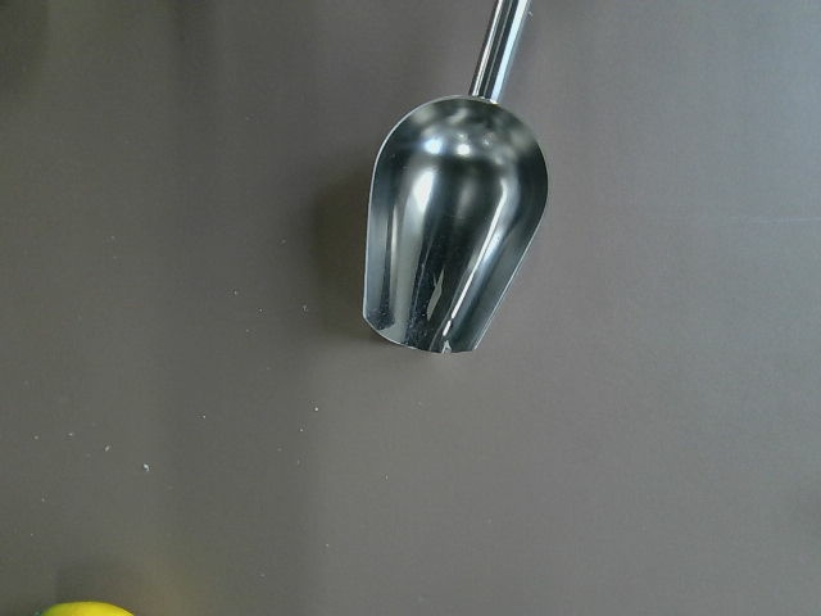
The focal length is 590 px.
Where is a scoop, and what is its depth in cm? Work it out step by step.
Position in the image: (459, 172)
Opposite edges: (374, 165), (547, 183)
Size in pixels = √((547 - 374)² + (183 - 165)²) = 174 px
Real size ≈ 9.7 cm
Depth = focal length × real size / size in pixels = 590 × 9.7 / 174 = 32.9 cm
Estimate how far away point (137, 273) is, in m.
0.37
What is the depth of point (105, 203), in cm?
36.9
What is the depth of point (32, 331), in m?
0.37
